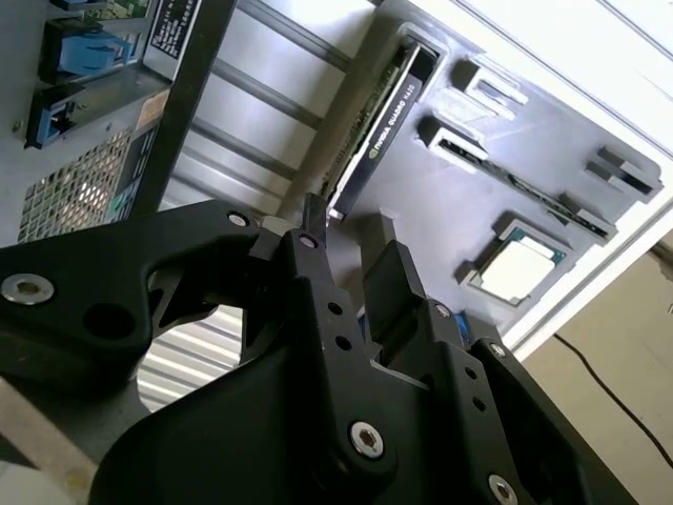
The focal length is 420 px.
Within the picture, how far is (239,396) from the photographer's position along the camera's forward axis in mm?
67

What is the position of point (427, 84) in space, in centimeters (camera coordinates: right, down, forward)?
(4.0, -7.3, 18.2)

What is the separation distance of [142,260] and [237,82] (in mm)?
204

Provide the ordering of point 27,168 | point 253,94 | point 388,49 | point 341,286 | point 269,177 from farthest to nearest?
point 341,286
point 269,177
point 253,94
point 388,49
point 27,168

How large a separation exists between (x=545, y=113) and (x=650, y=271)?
1443 mm

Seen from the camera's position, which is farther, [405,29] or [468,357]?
[405,29]

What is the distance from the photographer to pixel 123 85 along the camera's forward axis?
0.627 ft

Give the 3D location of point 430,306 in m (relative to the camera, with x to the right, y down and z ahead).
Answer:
(0.027, 0.016, 0.118)

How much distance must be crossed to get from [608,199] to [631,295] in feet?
4.632

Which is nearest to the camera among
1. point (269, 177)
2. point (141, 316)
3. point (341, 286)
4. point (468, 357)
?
point (141, 316)

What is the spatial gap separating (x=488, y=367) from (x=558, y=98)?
214mm

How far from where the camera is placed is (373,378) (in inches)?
2.92

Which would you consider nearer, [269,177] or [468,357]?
[468,357]

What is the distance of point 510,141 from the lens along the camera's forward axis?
26.3cm

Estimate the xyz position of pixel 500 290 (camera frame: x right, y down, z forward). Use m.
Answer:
(0.122, 0.029, 0.308)

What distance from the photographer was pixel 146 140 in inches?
9.42

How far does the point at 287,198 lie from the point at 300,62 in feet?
0.287

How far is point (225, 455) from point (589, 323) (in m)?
1.703

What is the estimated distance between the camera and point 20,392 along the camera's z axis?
0.058 m

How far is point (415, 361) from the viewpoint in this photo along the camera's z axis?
0.340ft

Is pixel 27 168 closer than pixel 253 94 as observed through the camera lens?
Yes

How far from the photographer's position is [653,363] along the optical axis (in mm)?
1582

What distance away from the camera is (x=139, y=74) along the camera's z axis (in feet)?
0.701
